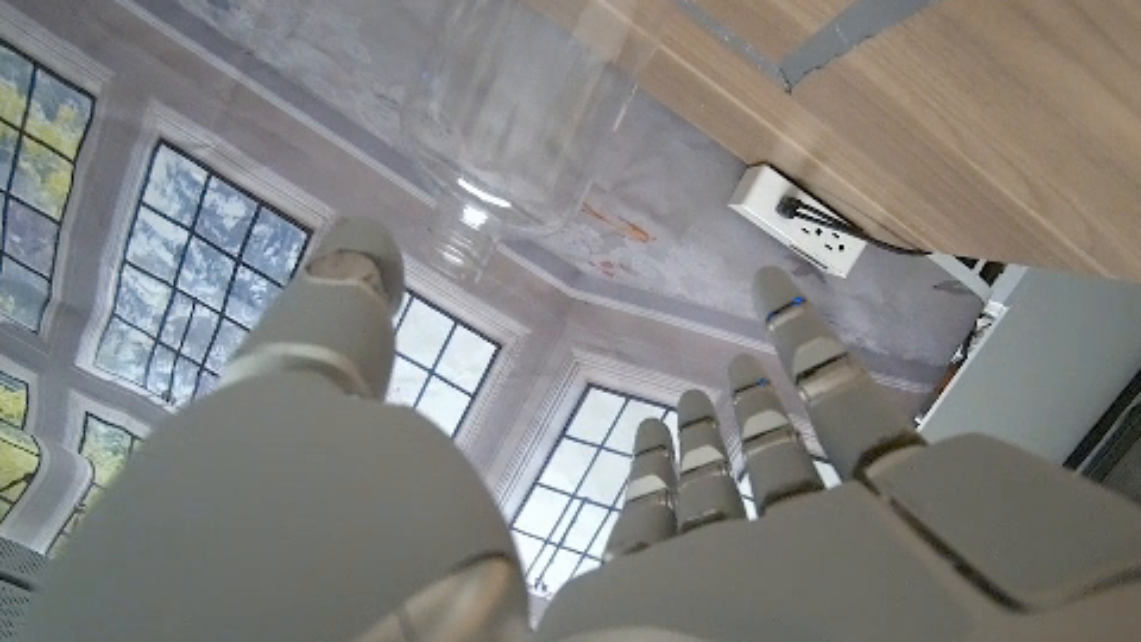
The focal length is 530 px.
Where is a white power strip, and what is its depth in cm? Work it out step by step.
Pixel: (807, 231)
Edges: (743, 181), (854, 259)
Size in the image = √((854 − 743)² + (259 − 181)²) = 136 px
True size ≈ 14.2 cm
Distance from the camera = focal length × true size ÷ size in the image = 530 × 14.2 ÷ 136 = 55.3 cm
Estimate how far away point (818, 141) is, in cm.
40.4
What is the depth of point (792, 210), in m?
0.53
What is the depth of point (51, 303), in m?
0.61
